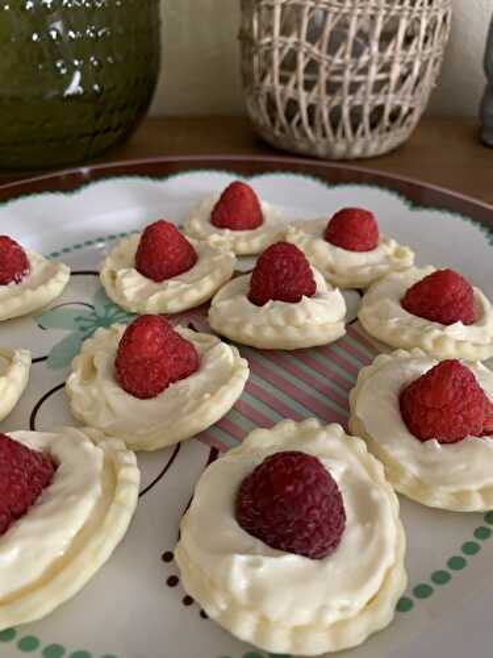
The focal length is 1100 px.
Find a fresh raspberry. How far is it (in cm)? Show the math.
Position in the image: (292, 506)
Edges: (250, 474), (339, 540)
Apparent size = sqrt((339 - 250)**2 + (540 - 474)**2) = 111 px
Actual size ~ 2.2 cm
Distance from the camera = focal length * actual size / apparent size = 1100 * 2.2 / 111 = 21.8 cm
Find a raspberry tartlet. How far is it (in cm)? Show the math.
Position in the image: (154, 382)
Edges: (66, 386), (247, 378)
Apparent size = sqrt((247 - 66)**2 + (386 - 378)**2) = 181 px
Actual size ~ 4.4 cm
Distance from the camera = focal length * actual size / apparent size = 1100 * 4.4 / 181 = 26.7 cm
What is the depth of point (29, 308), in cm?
30.1
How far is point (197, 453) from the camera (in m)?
0.259
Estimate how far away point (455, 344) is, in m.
0.282
